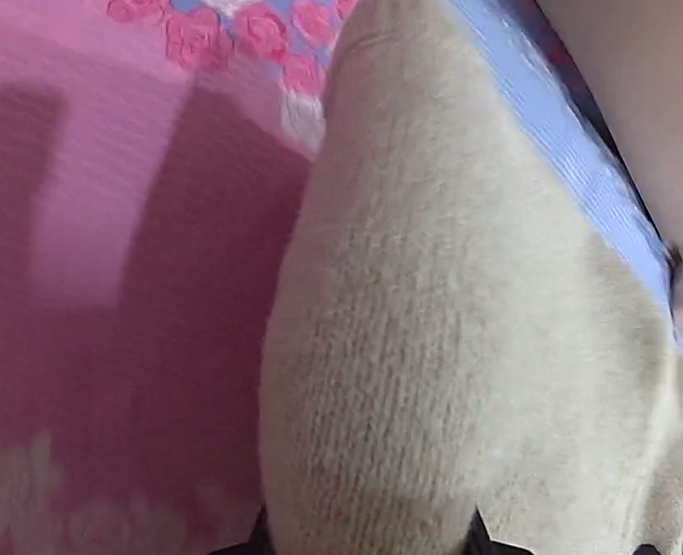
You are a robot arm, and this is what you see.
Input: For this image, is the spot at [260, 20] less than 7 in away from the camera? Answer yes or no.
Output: No
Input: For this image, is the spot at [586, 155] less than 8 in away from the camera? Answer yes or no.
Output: No
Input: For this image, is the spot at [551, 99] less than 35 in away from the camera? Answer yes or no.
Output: Yes
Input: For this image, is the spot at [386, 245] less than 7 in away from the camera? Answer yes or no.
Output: Yes
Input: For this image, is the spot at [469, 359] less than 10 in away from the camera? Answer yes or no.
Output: Yes
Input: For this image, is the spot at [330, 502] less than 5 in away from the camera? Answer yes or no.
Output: Yes
